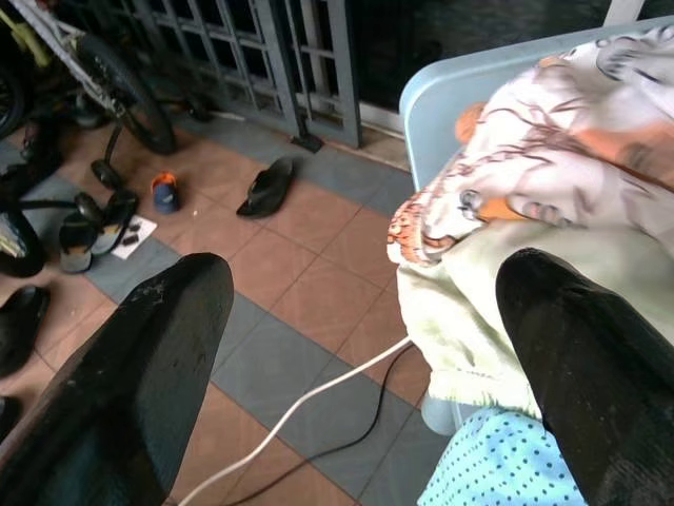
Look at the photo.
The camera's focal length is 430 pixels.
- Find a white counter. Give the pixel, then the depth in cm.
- not in view
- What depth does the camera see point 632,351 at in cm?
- 6.2 centimetres
